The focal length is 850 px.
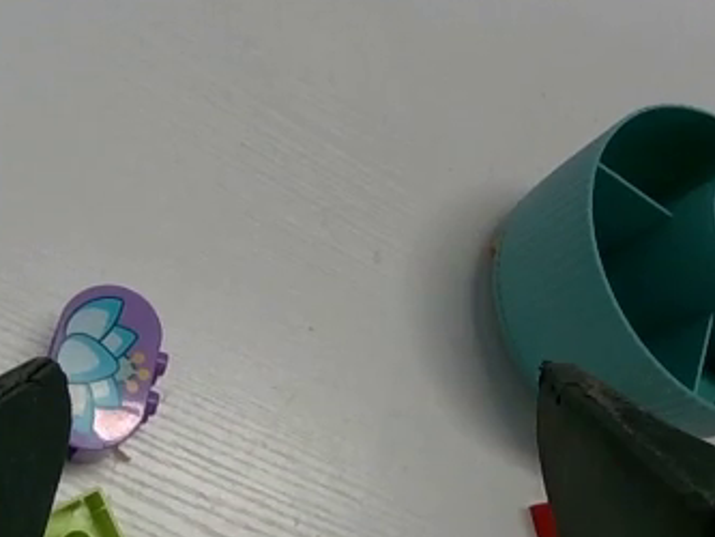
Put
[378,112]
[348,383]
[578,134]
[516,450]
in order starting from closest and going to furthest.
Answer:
1. [348,383]
2. [516,450]
3. [378,112]
4. [578,134]

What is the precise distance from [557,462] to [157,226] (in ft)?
0.874

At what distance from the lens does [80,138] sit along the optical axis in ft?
1.207

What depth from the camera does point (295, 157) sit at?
1.351 ft

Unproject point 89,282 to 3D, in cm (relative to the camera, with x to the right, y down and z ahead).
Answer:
(-11.2, 0.6, 34.7)

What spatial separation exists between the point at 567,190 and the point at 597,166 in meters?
0.018

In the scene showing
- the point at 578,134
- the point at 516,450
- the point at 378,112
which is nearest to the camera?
the point at 516,450

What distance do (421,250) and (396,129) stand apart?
6.8 centimetres

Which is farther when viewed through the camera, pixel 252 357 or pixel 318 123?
pixel 318 123

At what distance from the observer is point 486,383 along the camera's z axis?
41.1 centimetres

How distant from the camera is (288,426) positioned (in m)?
0.360

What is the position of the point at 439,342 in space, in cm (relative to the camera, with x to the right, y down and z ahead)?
(3.9, 3.6, 40.8)

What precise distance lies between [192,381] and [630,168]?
0.249 metres

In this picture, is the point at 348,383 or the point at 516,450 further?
the point at 516,450

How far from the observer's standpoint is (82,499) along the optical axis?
0.297 m

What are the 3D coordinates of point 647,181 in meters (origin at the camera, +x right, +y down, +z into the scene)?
(0.152, -0.046, 0.448)

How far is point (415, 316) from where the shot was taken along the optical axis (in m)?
0.407

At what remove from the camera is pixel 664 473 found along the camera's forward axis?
3.66 inches

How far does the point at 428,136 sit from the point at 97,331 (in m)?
0.216

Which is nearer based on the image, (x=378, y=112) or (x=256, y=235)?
(x=256, y=235)

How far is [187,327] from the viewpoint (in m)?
0.358

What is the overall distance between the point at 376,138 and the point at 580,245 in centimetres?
13.5

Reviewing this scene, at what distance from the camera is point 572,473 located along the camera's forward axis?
0.419 feet
